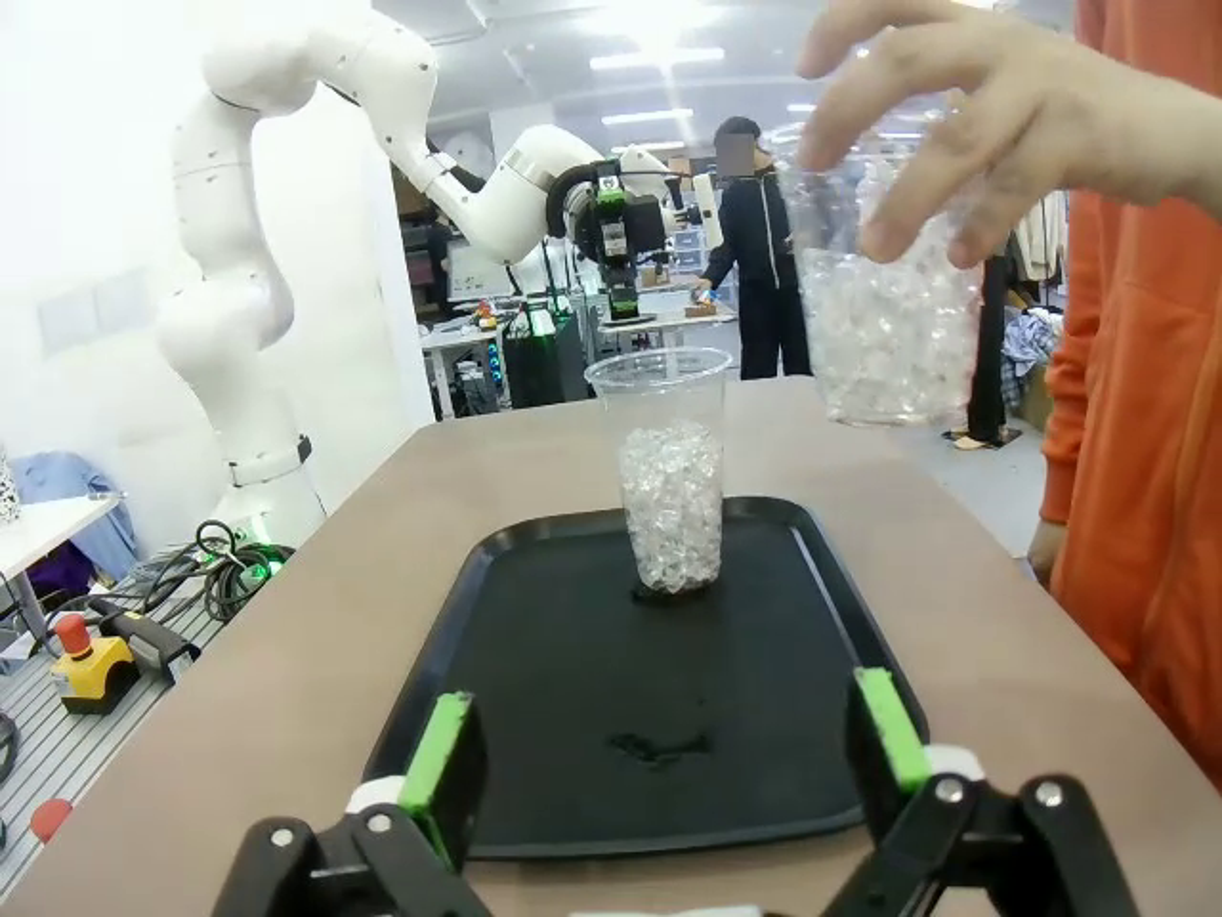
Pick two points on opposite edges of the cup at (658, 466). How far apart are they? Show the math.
Physical size ~ 15.1 cm
Edges: (658, 350), (658, 591)
Size in pixels = 591 - 350 = 241 px
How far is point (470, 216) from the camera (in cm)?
77.1
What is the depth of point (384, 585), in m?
0.512
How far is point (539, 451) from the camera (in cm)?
76.9
